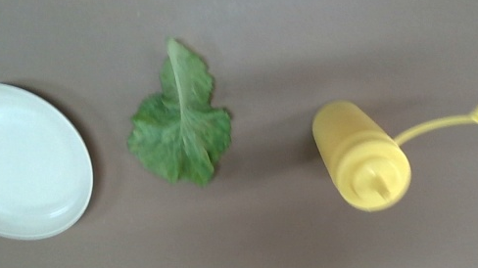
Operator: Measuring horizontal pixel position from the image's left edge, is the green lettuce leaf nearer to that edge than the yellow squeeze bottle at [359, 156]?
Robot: yes
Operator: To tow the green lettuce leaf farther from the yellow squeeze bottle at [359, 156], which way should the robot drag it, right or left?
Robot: left
